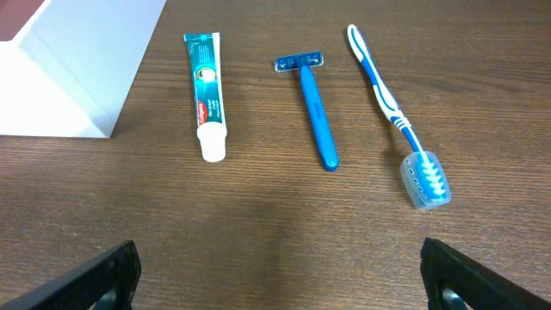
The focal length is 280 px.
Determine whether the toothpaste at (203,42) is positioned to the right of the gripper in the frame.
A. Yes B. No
B

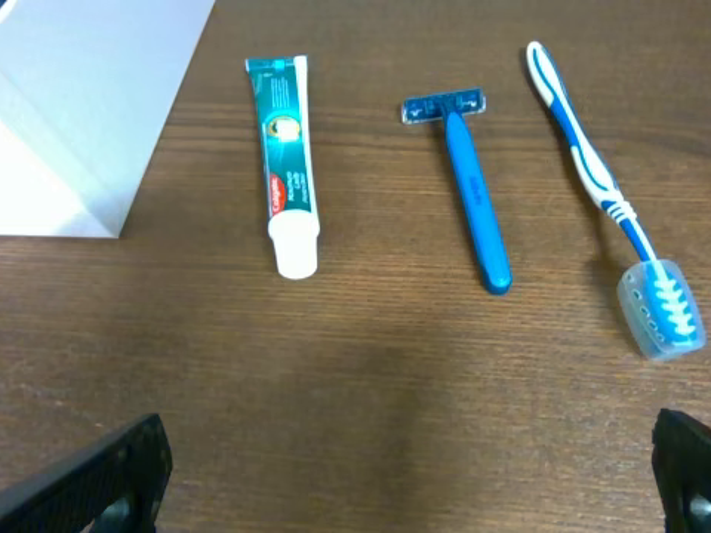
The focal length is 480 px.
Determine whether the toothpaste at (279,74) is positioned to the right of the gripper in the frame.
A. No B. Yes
A

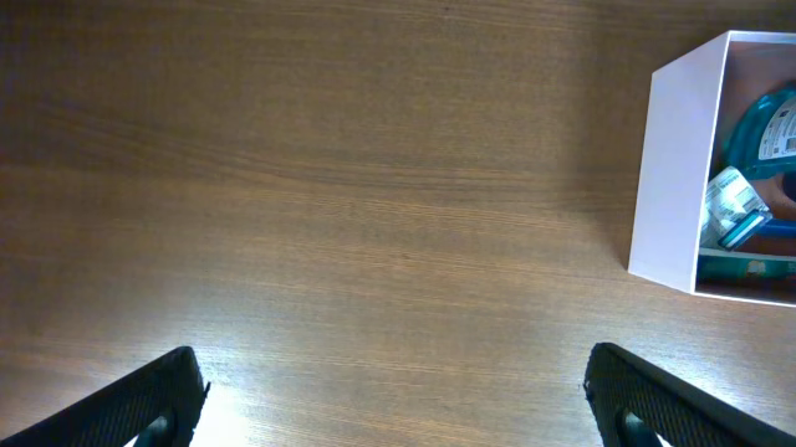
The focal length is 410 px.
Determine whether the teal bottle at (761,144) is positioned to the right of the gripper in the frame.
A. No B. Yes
B

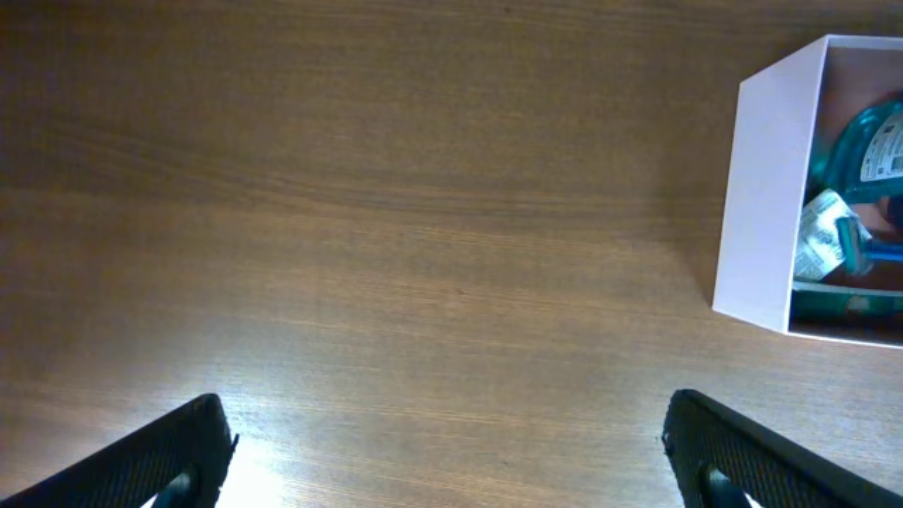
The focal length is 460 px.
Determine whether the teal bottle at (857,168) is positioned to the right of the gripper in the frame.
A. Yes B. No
A

